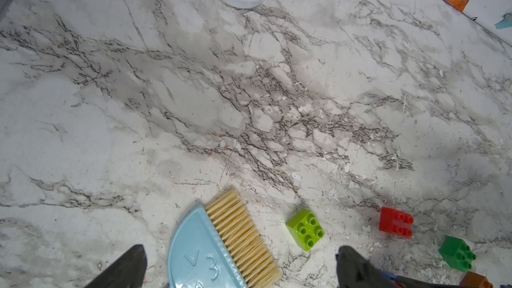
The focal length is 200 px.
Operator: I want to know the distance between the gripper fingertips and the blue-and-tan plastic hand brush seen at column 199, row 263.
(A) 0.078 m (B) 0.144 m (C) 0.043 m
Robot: (B) 0.144 m
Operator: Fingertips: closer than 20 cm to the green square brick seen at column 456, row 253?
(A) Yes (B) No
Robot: (B) No
